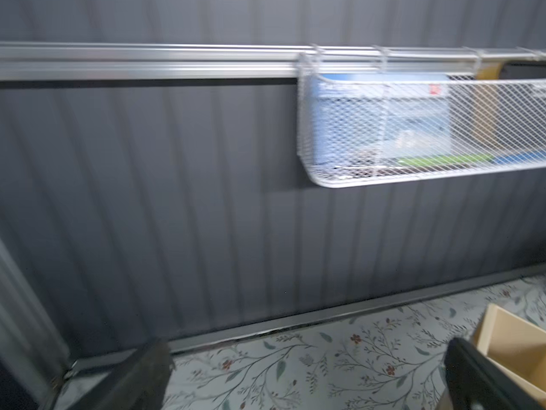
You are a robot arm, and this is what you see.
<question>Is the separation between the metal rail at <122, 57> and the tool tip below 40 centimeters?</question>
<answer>Yes</answer>
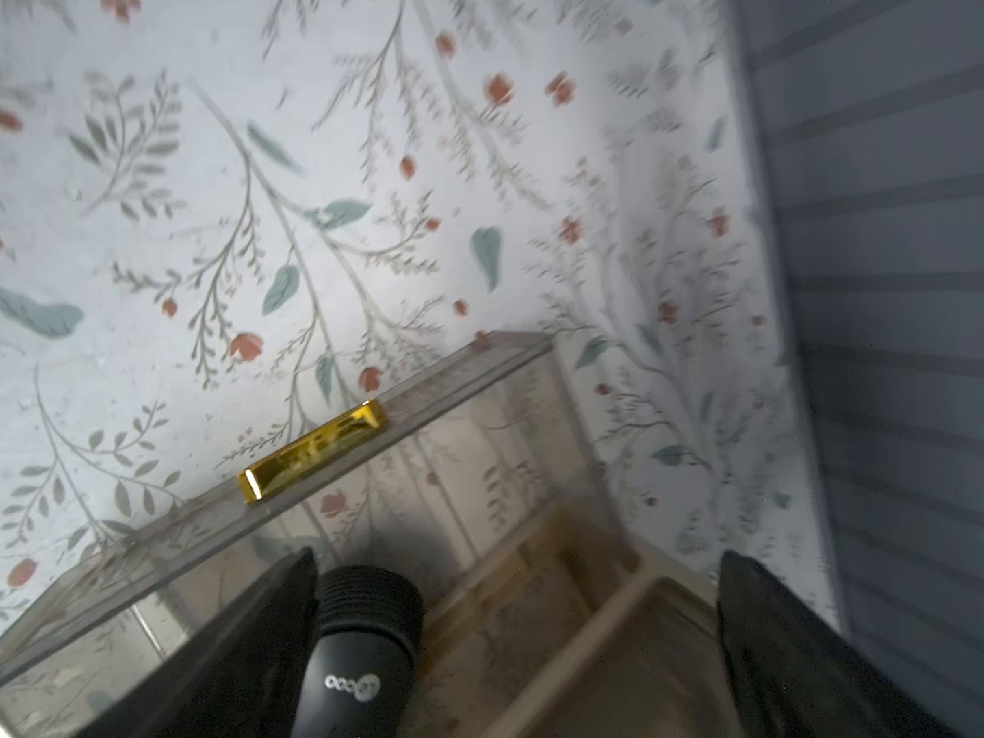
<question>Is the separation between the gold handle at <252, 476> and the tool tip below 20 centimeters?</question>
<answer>Yes</answer>
